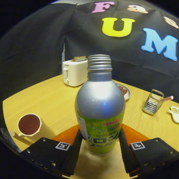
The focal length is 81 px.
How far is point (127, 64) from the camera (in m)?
0.624
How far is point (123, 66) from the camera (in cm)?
64.9
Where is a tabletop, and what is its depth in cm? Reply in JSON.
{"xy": [50, 99], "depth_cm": 35.2}
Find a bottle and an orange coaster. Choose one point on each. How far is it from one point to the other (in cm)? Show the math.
Bottle: pixel (100, 104), depth ≈ 7.6 cm
Orange coaster: pixel (67, 135), depth ≈ 9.4 cm
Offset across the image ≈ 7.5 cm
Depth offset = 9.4 - 7.6 = 1.8 cm
Total distance = √(offset across the image² + depth offset²) = √(7.5² + 1.8²) = 7.7 cm
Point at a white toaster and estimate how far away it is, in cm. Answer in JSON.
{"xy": [75, 72], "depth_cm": 41.9}
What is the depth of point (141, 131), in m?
0.231
